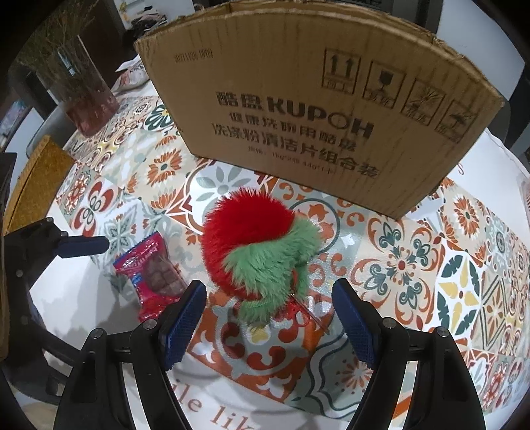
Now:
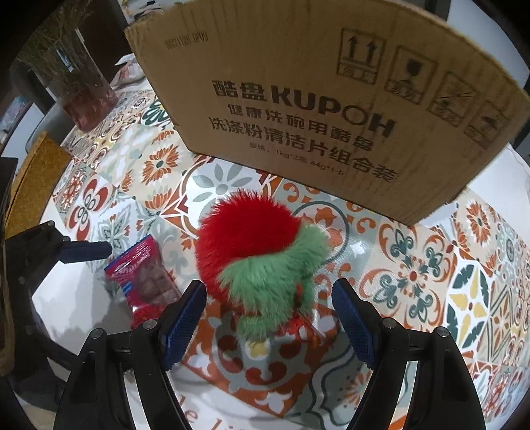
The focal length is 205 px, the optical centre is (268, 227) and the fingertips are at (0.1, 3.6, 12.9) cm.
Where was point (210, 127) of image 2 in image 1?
[213, 133]
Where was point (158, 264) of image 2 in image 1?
[165, 258]
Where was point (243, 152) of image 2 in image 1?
[243, 155]
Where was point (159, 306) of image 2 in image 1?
[166, 296]
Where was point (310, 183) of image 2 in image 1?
[303, 182]
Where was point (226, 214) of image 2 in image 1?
[228, 208]
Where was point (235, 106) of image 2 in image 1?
[235, 114]
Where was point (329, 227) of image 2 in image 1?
[321, 221]
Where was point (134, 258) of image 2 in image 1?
[141, 253]
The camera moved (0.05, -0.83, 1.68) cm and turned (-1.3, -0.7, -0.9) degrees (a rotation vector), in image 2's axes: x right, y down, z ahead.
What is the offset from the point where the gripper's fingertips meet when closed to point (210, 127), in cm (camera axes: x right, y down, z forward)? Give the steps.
Same point in image 1: (213, 133)
Lens distortion: too large to triangulate
Depth ~ 14.4 cm
Right of the camera ~ -4.6 cm
Down from the camera ~ -8.0 cm
From the fingertips = (right, down, depth) - fingertips = (-4.6, -8.0, 14.4) - (0.1, 3.6, 12.9) = (-4.7, -11.6, 1.5) cm
Would closing now pinch that exact spot? no
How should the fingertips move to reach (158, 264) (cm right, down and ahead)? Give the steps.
Same point in image 1: (165, 258)
Lens distortion: too large to triangulate
Depth ~ 15.2 cm
Right of the camera ~ -9.2 cm
Down from the camera ~ 3.1 cm
From the fingertips = (right, down, depth) - fingertips = (-9.2, 3.1, 15.2) - (0.1, 3.6, 12.9) = (-9.3, -0.5, 2.3) cm
Would closing now pinch that exact spot? no
